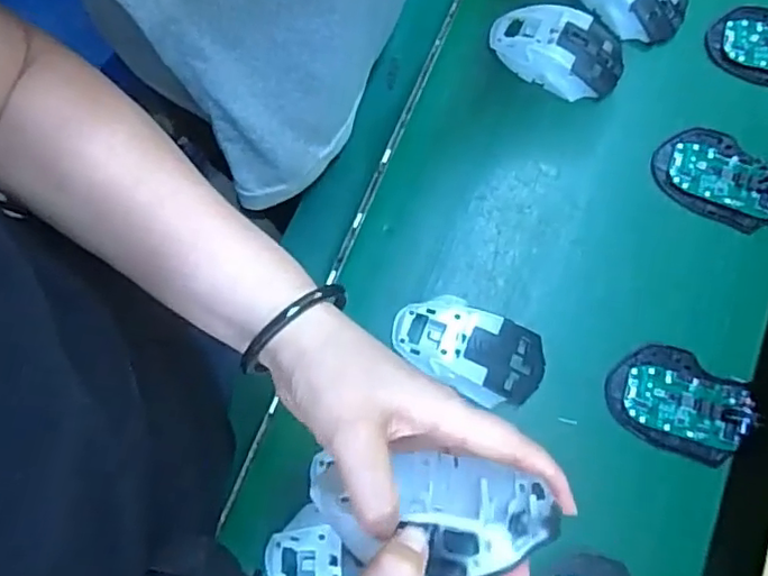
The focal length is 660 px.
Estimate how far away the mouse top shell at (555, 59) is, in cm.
57.7
